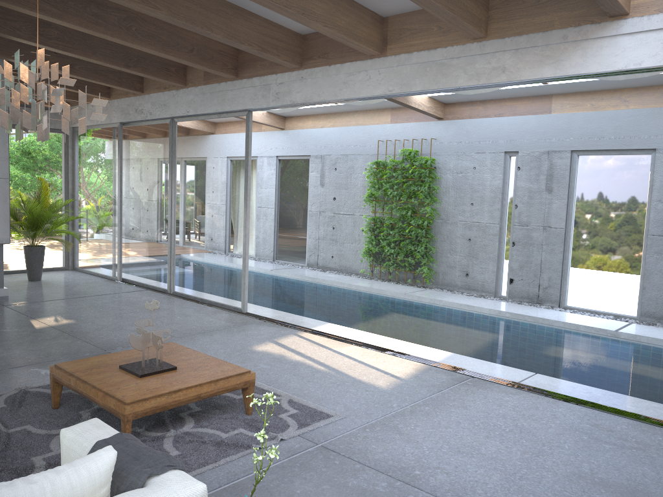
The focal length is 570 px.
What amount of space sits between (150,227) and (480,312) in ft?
17.9

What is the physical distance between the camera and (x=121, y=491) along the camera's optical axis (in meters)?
2.28

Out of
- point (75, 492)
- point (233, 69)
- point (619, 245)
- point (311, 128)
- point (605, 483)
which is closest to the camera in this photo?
point (75, 492)

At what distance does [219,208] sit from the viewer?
8161mm

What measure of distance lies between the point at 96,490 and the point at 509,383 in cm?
405

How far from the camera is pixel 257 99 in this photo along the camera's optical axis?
23.9 ft

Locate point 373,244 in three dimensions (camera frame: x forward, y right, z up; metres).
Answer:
(11.19, 0.81, 0.08)

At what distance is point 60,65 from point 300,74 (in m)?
3.75

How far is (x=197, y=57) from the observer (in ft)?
23.0

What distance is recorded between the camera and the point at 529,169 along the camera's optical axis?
934 cm

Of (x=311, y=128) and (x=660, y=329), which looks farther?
(x=311, y=128)

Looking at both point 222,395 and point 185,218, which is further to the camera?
point 185,218

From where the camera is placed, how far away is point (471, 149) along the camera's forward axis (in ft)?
32.9

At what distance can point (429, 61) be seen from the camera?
5.57 metres

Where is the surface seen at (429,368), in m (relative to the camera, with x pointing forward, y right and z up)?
(5.69, 0.97, -1.19)

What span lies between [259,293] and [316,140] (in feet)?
13.8

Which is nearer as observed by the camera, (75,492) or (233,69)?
(75,492)

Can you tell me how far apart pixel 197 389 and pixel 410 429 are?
1557 millimetres

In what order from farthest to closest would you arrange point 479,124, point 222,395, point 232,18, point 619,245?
1. point 479,124
2. point 619,245
3. point 232,18
4. point 222,395

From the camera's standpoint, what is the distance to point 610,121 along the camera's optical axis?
27.8 feet

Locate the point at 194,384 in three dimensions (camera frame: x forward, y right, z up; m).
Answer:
(3.94, -0.94, -0.93)

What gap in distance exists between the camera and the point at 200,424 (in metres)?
4.10

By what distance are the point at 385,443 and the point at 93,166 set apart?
8.53 meters
